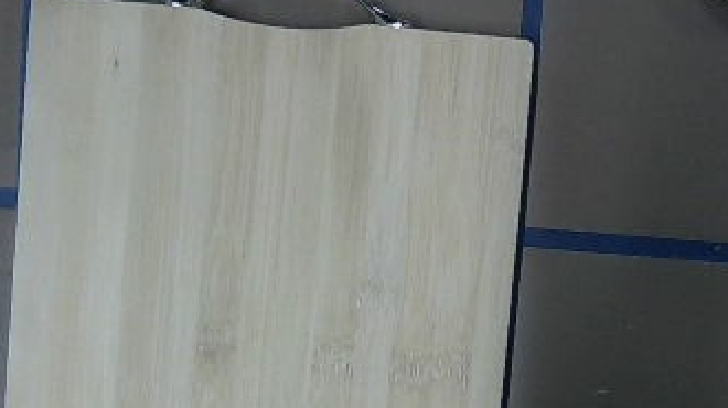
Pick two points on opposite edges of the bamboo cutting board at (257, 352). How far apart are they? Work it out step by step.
Physical span ~ 24.2 cm
Edge pixels: (12, 330), (502, 375)
Apparent span = sqrt((502 - 12)**2 + (375 - 330)**2) = 492 px
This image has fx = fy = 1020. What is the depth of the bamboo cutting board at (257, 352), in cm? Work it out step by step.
Depth = focal length * physical span / apparent span = 1020 * 24.2 / 492 = 50.2 cm
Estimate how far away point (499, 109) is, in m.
0.49
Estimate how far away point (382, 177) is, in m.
0.50
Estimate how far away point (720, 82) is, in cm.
49.7
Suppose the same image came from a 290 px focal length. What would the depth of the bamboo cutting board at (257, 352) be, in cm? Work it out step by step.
Depth = focal length * physical span / apparent span = 290 * 24.2 / 492 = 14.3 cm
